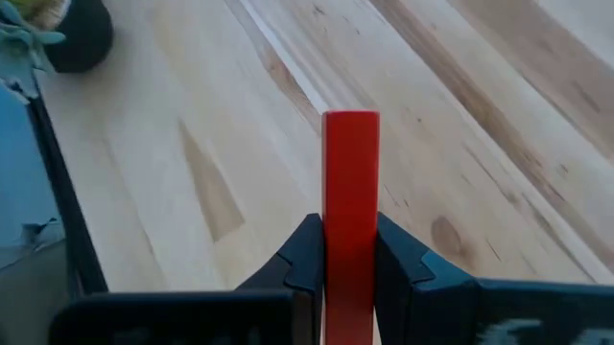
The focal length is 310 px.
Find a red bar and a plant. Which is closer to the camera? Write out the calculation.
Red bar: pixel (350, 127), depth ≈ 8.6 cm
Plant: pixel (24, 41), depth ≈ 23.3 cm
Compare the depths: 8.6 < 23.3
Answer: red bar
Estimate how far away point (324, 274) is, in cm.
8.9
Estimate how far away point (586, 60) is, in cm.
21.0
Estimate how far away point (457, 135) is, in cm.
22.0
